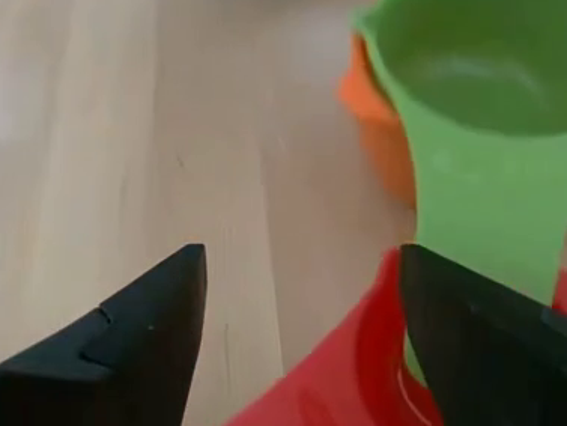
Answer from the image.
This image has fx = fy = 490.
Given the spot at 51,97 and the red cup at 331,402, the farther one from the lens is the spot at 51,97.
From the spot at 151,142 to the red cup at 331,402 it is 0.132 metres.
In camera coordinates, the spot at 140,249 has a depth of 0.185 metres.
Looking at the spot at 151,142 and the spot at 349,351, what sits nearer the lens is the spot at 349,351.
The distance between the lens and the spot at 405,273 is 0.105 metres.
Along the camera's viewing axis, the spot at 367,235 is 0.181 metres out.
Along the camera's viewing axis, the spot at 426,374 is 0.095 metres out.
